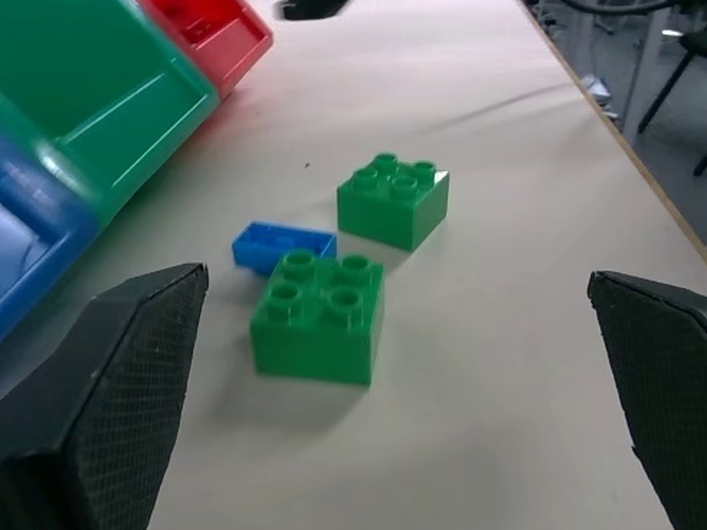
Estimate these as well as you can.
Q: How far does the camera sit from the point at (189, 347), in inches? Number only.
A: 3.8
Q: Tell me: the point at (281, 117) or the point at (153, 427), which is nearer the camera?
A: point at (153, 427)
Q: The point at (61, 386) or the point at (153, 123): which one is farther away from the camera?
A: point at (153, 123)
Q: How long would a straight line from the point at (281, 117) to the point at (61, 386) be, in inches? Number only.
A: 11.5
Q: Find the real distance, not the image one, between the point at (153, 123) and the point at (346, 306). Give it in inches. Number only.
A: 5.0
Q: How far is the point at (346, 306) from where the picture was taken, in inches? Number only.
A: 6.3
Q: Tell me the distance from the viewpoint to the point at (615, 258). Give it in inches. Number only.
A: 8.2
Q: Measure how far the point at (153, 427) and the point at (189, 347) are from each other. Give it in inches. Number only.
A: 0.8
